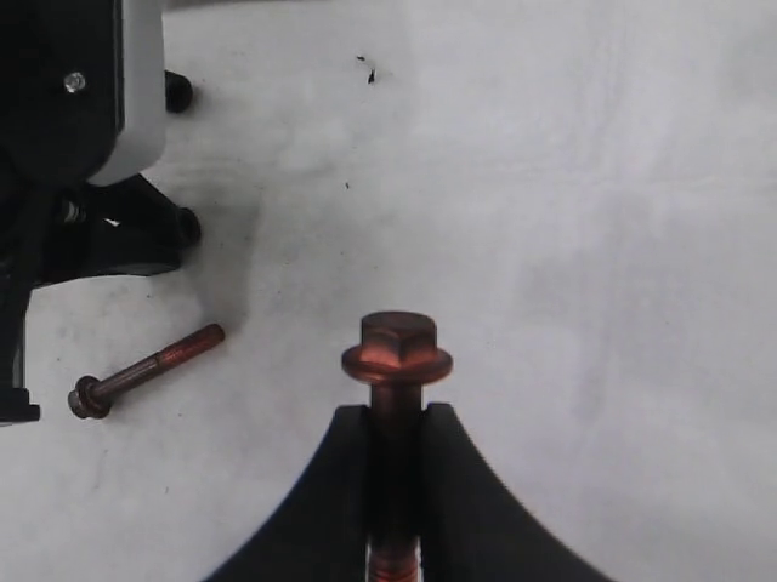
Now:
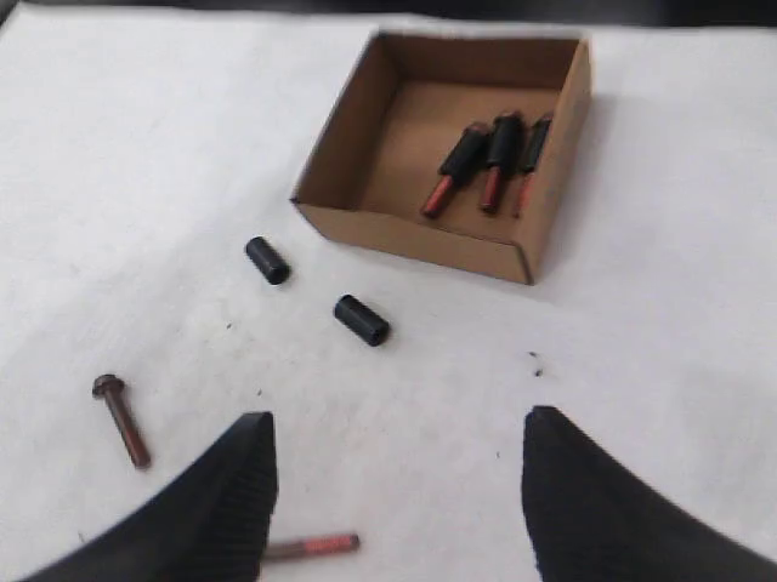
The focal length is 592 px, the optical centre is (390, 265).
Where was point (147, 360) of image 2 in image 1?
out of view
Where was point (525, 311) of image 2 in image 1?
[343, 11]
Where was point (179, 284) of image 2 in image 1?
out of view
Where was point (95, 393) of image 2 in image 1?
out of view
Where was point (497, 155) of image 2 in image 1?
out of view
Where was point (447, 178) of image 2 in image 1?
out of view
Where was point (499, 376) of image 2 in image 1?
[332, 99]
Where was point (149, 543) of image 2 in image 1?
on the gripper
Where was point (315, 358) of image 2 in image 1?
hidden
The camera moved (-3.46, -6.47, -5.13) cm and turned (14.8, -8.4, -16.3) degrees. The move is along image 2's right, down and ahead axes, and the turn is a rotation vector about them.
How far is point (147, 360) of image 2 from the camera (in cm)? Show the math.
Same point in image 1: out of view, so can't triangulate
Estimated depth ≈ 39.7 cm
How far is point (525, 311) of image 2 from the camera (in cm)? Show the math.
Same point in image 1: (343, 11)
Lens distortion: small
With the camera's turn undone = (343, 11) rotated by (-14.8, 8.4, 16.3) degrees = (477, 184)
Parallax in y = 184 - 311 = -127 px
Pixels from centre = 184 - 265 = -81 px
Depth = (focal length · move down - pixels from centre · move ahead) / parallax = (592 · (-6.47) - (-81) · (-5.13)) / (-127) = (-3830.24 - 415.53) / (-127) = -4245.77 / (-127) = 33.4 cm
